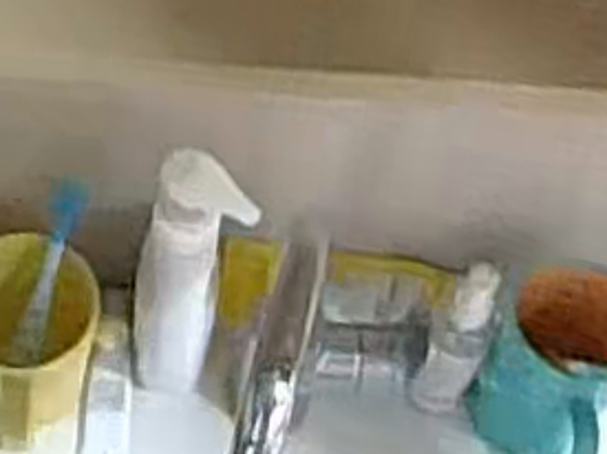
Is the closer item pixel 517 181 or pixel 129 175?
pixel 129 175

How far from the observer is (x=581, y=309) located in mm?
855

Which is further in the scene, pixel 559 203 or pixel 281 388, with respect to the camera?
pixel 559 203

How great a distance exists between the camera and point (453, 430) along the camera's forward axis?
0.942m

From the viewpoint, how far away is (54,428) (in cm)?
92.3

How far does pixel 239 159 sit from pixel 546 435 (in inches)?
9.57

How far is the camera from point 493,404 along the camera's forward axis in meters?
0.912

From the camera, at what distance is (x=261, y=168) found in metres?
0.925

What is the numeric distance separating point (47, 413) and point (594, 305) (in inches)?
13.24

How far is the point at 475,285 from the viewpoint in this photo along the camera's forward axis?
0.843 metres

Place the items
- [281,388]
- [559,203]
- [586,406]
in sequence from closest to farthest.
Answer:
[281,388] → [586,406] → [559,203]

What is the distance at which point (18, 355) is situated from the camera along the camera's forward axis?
854mm

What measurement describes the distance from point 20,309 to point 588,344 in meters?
0.332

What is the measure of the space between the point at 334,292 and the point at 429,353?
0.110 metres

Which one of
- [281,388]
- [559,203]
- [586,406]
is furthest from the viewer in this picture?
[559,203]

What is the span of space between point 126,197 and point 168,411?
17.0cm

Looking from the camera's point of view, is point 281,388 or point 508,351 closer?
point 281,388

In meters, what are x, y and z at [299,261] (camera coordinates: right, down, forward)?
(-0.002, 0.016, 0.711)

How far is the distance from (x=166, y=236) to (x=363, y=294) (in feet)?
0.680

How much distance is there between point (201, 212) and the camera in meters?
0.768

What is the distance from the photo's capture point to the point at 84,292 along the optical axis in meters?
0.858

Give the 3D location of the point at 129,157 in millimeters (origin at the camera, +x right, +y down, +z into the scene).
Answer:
(-104, -41, 871)

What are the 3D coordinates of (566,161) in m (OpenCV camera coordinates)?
(0.175, -0.044, 1.000)
